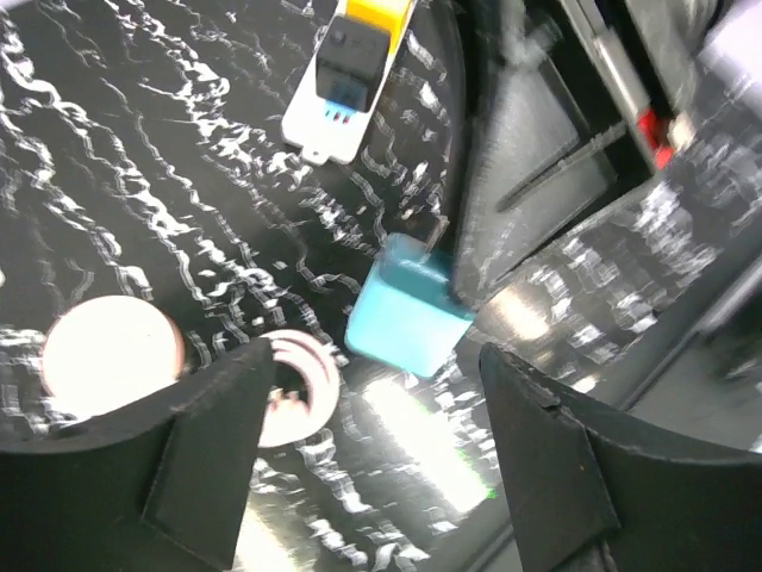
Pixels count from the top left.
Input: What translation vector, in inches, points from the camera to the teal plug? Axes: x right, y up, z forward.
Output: (0.3, -0.5, 6.8)
